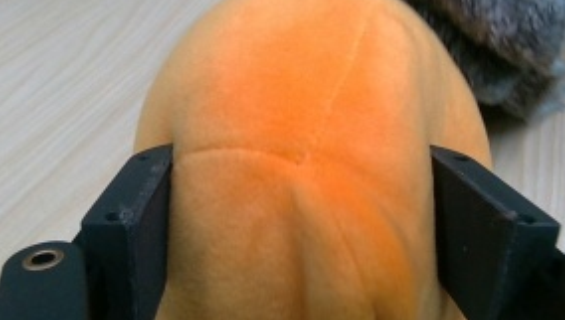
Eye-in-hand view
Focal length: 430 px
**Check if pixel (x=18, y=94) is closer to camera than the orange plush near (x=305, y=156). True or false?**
false

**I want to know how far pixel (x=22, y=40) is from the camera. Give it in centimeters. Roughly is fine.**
31 centimeters

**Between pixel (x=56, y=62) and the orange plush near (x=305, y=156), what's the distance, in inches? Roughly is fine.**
11 inches

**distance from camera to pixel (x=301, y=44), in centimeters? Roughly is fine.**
9 centimeters

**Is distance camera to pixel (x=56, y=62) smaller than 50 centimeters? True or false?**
true

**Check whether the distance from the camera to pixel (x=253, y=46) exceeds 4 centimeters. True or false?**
true

